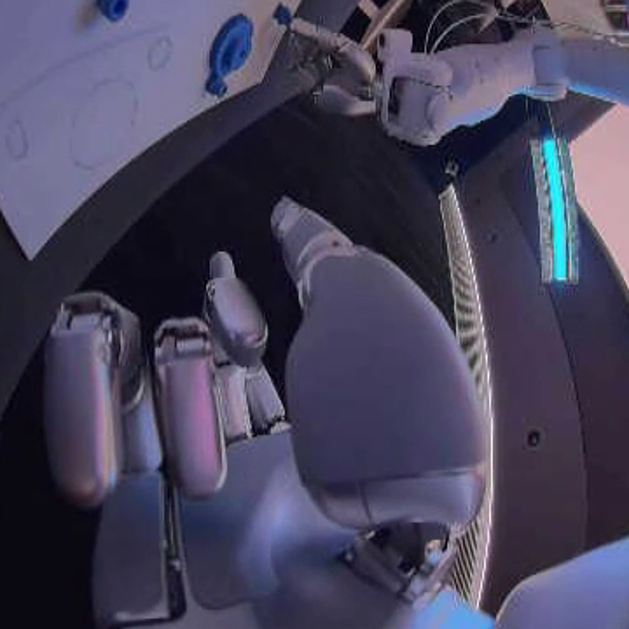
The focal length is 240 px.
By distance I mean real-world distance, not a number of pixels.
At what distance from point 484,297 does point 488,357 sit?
413 mm

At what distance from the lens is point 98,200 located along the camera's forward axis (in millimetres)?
158

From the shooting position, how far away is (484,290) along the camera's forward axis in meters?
1.64

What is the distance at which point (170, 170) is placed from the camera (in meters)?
0.26

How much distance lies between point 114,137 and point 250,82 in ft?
0.82

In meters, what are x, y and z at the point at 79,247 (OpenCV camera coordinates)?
(-0.239, -0.052, 0.161)

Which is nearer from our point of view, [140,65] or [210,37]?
[140,65]

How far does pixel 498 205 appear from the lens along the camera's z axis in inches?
71.42

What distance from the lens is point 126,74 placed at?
9.7cm

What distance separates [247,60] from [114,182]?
21.3 centimetres

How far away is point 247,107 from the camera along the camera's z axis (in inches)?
14.26

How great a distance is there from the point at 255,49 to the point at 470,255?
7.430 ft

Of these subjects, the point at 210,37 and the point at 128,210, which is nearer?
the point at 210,37

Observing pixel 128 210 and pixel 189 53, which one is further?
pixel 128 210

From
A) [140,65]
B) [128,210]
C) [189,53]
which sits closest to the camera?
[140,65]

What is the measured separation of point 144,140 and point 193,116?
79mm

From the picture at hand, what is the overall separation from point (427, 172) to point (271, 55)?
2.93m

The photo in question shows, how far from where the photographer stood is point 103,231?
194 mm

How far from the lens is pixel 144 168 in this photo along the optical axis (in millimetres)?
205

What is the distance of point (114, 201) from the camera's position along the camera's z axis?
0.19 m

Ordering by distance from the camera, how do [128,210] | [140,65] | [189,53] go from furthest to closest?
[128,210], [189,53], [140,65]

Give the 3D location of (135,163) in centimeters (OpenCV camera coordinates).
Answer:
(-19.0, -12.9, 18.5)

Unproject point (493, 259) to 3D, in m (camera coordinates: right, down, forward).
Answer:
(1.534, -0.345, 1.676)
